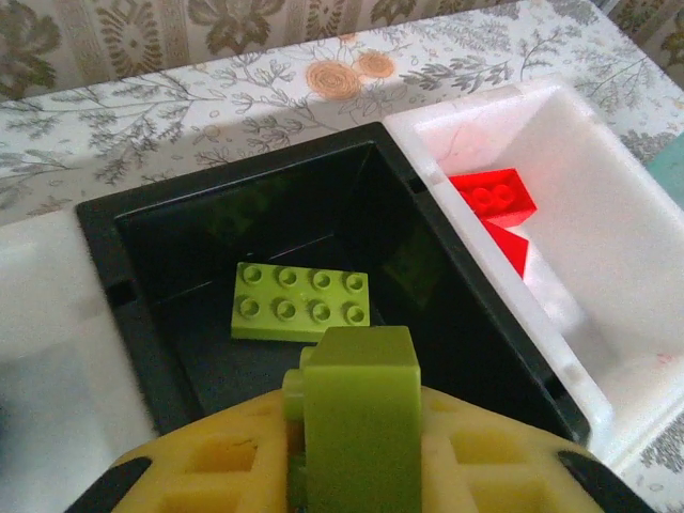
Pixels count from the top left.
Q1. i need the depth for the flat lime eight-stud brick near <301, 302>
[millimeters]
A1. 192 millimeters

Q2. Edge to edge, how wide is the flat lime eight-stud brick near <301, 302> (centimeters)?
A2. 3.4 centimeters

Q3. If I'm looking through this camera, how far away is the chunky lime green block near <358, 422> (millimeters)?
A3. 66 millimeters

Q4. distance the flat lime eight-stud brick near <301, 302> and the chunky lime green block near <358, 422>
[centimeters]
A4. 12.8 centimeters

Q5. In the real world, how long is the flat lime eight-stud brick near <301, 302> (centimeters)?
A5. 6.3 centimeters

